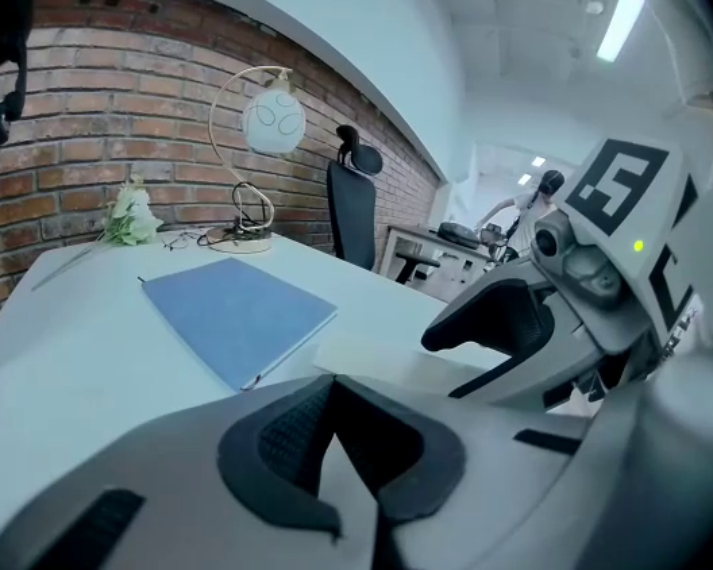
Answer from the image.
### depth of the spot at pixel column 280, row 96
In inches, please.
10.8 inches

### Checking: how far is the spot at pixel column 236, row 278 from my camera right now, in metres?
0.248 metres

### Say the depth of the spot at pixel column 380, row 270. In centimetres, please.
185.3 centimetres

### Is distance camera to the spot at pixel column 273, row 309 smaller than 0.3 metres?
yes

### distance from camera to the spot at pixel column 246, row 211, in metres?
0.608 metres

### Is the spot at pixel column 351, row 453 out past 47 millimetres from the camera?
yes

